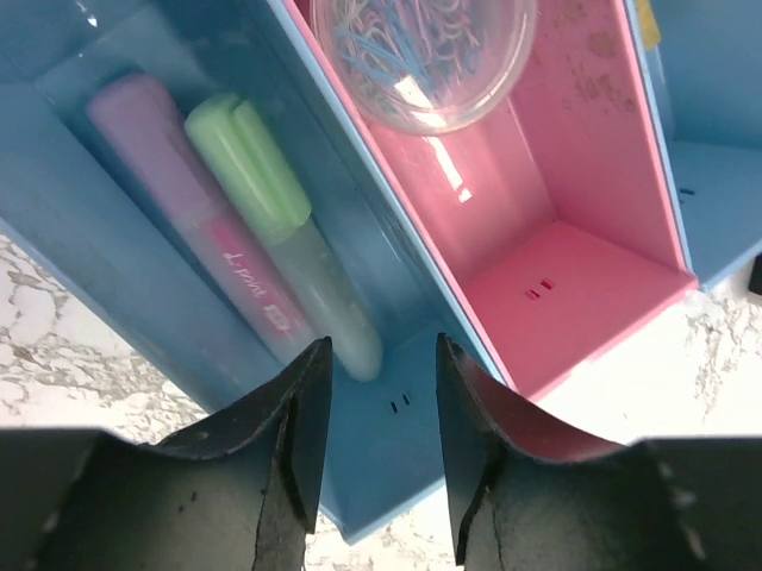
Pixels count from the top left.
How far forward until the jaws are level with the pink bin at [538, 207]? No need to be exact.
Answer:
Approx. 8 cm
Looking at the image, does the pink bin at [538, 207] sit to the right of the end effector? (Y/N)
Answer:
Y
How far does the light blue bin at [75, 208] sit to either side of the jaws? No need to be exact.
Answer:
Left by 8 cm
